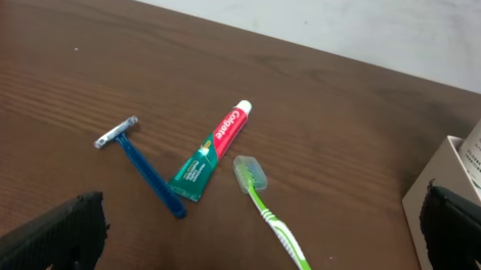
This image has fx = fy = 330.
Input: Tool tip moves 20 centimeters along its heading. Still short of the green toothbrush seen at (280,230) afterwards? Answer yes or no.
Output: No.
Input: Tool tip moves 8.6 centimeters along its heading. Still short of the red-and-green toothpaste tube seen at (212,152) afterwards? Answer yes or no.
Output: Yes.
Input: Tool tip moves 8.7 centimeters along its heading. Still short of the blue razor seen at (141,167) afterwards? Answer yes or no.
Output: Yes.
